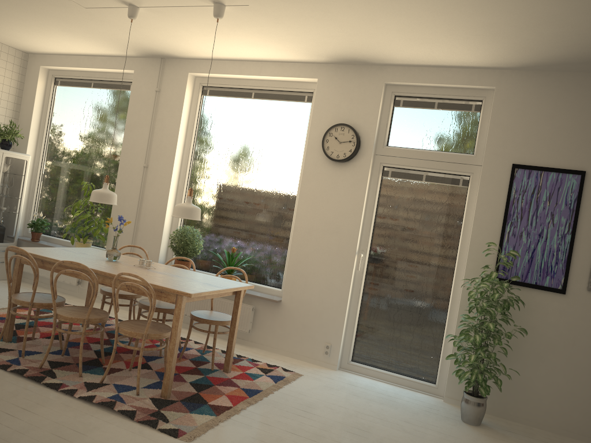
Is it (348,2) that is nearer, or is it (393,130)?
(348,2)

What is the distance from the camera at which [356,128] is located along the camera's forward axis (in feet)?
16.0

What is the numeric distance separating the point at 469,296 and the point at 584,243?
1.06 m

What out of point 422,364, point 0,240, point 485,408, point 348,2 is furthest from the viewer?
point 0,240

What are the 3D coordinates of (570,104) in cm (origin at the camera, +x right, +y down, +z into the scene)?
(224, -92, 416)

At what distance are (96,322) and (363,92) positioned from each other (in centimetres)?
308

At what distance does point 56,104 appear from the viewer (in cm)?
669

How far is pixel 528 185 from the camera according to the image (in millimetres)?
4238

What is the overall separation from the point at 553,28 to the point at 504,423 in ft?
9.85

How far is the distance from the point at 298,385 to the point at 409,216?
1.82 m

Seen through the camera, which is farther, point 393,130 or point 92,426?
point 393,130

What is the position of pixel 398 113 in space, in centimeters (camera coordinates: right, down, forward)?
(97, -98, 484)

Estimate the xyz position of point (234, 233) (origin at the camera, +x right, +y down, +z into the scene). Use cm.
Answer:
(-66, 17, 553)

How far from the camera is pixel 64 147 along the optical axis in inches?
259

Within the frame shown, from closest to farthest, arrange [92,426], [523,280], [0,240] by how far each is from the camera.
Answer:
[92,426]
[523,280]
[0,240]

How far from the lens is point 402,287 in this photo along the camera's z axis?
4730mm

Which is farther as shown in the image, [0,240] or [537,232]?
[0,240]

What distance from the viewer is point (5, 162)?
20.1 ft

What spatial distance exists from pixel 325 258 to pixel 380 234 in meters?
0.57

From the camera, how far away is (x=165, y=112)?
5.77 m

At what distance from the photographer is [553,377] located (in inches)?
161

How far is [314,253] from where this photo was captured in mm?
4964

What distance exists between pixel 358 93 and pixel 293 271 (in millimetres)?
1828
